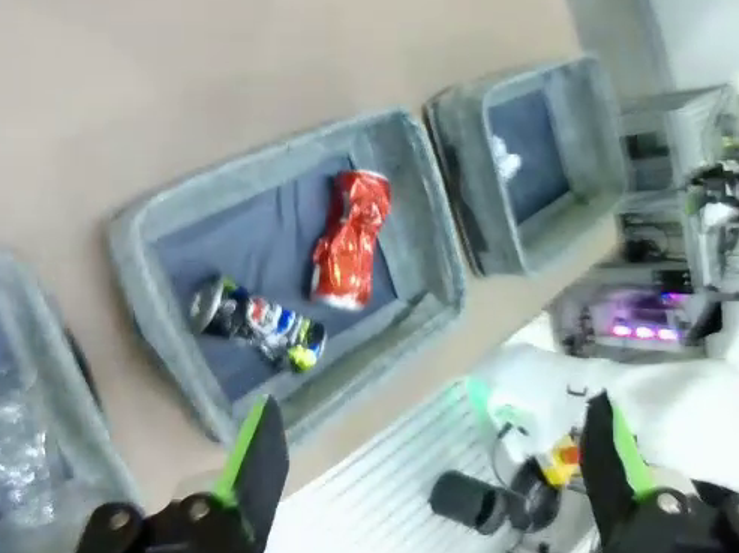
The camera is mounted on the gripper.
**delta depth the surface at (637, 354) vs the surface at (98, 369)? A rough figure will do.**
About 232 centimetres

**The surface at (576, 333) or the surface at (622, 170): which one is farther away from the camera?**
The surface at (576, 333)

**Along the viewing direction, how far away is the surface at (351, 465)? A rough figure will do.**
About 73 centimetres

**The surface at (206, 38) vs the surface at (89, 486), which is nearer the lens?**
The surface at (89, 486)

